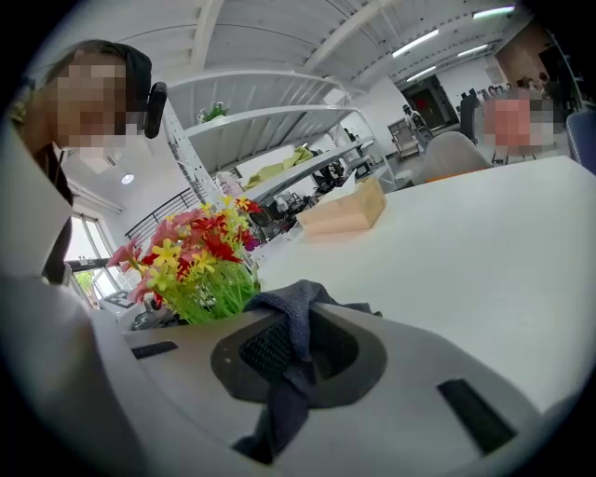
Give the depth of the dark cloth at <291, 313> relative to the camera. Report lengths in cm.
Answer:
~8.9 cm
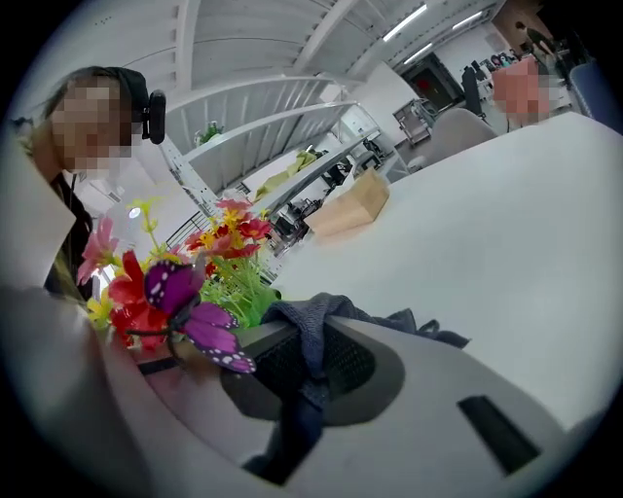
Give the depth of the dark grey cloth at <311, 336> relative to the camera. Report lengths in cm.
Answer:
~8.5 cm
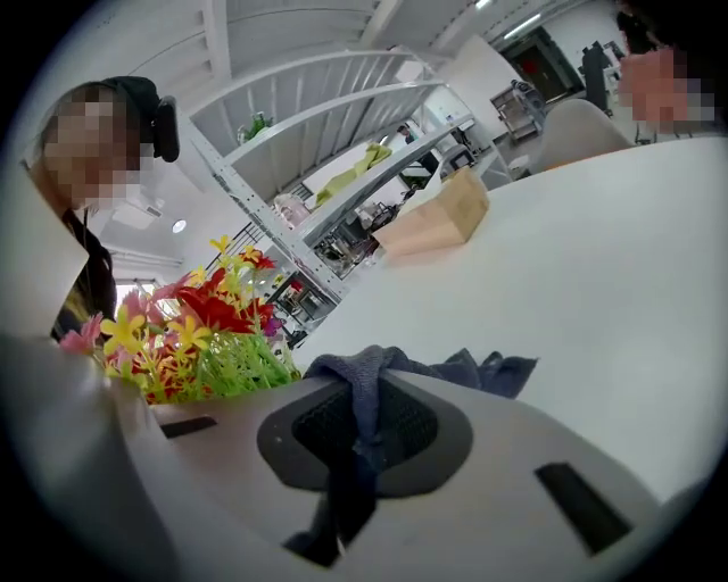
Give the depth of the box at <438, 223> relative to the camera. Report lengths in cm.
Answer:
~24.0 cm
